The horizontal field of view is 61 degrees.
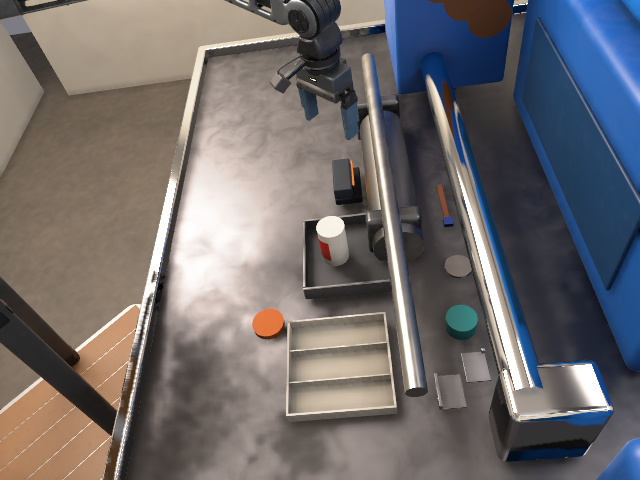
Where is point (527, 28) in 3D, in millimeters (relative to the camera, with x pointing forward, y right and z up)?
(1169, 446, 454)

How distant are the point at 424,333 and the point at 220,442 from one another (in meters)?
0.40

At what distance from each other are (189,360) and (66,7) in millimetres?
2585

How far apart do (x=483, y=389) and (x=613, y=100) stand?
49.2 cm

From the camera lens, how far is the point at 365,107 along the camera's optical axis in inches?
49.68

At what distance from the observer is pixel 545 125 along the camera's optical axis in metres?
1.10

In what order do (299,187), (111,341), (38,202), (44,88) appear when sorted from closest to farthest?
(299,187)
(111,341)
(38,202)
(44,88)

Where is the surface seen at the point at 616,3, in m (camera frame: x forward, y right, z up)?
(0.898, 0.489, 0.390)

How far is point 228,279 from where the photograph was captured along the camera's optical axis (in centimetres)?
111.5

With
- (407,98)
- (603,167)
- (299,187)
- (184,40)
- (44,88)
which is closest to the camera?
(603,167)

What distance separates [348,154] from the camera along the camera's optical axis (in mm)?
1307

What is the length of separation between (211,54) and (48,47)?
1.86 m

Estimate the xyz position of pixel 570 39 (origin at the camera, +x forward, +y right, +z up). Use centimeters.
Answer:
(94.9, 43.7, 35.0)

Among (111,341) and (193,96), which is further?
(111,341)

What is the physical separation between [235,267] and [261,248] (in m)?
0.07

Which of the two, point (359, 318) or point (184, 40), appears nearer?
point (359, 318)

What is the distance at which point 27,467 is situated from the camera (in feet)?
5.46

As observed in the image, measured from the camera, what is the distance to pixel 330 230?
3.381 ft

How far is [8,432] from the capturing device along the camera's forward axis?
174.7 centimetres

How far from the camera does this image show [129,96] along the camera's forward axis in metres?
3.17

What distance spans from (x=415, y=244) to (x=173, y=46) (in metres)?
2.48

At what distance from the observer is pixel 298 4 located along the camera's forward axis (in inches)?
32.86
